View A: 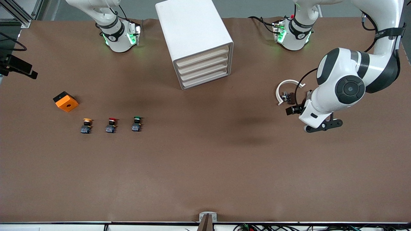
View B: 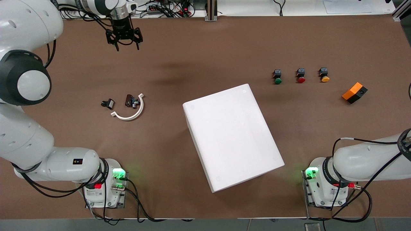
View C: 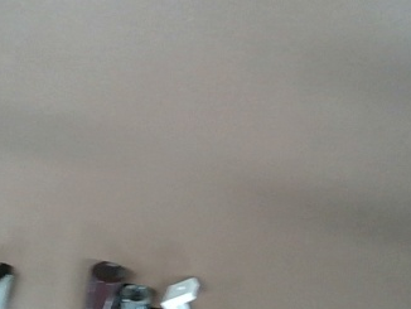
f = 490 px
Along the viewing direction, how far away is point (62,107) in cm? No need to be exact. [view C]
38 centimetres
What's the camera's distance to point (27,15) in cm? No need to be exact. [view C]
36 centimetres
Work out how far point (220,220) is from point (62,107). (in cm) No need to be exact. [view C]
15 centimetres
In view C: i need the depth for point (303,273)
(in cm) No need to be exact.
40 centimetres
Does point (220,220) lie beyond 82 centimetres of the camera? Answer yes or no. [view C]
no
